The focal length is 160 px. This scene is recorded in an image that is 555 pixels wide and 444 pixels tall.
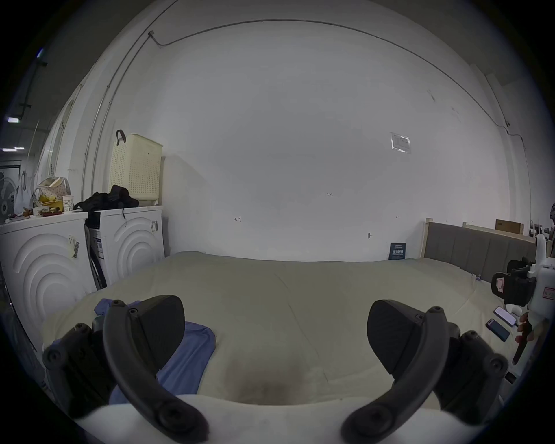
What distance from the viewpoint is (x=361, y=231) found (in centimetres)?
111.6

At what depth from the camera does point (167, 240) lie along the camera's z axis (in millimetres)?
1199

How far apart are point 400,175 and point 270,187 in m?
1.048

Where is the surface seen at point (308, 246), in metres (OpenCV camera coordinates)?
(0.217, 0.166, 1.142)

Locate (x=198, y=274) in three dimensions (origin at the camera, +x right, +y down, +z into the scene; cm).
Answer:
(-41.8, 27.0, 76.8)

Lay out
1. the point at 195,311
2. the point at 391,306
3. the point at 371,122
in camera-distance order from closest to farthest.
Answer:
the point at 391,306
the point at 195,311
the point at 371,122

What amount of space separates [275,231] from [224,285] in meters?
0.562

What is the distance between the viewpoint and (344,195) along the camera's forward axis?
109.7 cm

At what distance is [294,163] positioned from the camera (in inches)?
42.96

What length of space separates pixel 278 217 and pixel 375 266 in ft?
2.489

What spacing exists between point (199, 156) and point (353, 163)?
1.163m

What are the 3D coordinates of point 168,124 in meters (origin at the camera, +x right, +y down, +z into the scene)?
(-1.002, -0.900, 1.098)

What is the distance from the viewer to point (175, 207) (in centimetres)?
116.7

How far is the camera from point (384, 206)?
1088 millimetres

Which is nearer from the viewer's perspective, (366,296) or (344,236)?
(366,296)

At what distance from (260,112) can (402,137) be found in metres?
1.200

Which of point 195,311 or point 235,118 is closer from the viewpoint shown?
point 195,311

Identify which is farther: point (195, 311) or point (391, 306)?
point (195, 311)

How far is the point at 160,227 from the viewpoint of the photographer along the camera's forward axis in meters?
1.035

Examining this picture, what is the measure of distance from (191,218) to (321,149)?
1105 millimetres

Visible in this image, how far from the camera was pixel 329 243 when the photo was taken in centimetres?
113.4

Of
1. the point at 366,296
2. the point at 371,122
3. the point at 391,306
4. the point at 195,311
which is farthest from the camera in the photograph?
the point at 371,122

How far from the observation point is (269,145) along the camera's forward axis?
3.562 feet
